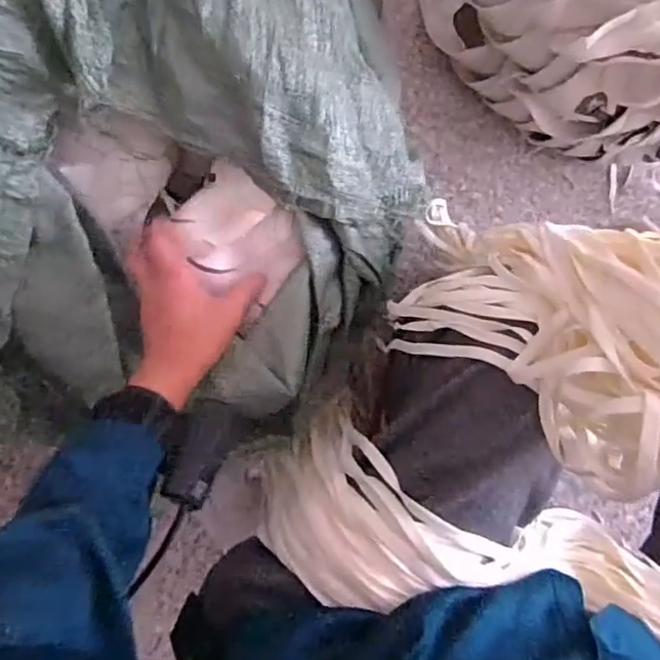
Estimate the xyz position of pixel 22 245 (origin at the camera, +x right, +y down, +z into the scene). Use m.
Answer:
(-0.260, -0.077, 0.519)

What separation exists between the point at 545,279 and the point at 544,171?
1.707 feet

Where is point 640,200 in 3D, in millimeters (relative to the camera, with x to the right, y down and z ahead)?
(463, -196, 811)

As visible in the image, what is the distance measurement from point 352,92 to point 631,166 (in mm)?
531

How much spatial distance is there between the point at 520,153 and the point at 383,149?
398mm

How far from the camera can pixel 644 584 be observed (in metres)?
0.48

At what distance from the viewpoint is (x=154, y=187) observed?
584 mm

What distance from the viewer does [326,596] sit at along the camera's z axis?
1.357ft

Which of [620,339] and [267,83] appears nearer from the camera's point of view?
[620,339]

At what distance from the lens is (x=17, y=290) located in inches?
21.22

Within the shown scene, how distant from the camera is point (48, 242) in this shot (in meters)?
0.52

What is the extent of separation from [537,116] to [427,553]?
1.810 feet

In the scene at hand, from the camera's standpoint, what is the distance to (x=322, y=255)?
0.51m

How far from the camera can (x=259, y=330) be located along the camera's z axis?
51.4 centimetres

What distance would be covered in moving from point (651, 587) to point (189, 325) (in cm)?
43.0

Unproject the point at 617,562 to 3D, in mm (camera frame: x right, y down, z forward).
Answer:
(243, 189, 497)

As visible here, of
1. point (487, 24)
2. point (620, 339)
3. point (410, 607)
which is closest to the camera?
point (620, 339)

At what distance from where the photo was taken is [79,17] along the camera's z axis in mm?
404

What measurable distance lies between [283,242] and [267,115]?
4.51 inches

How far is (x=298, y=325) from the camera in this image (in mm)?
512

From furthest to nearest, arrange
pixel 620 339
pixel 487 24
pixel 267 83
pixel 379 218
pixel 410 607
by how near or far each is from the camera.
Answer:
pixel 487 24 → pixel 379 218 → pixel 267 83 → pixel 410 607 → pixel 620 339

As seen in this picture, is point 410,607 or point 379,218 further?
point 379,218
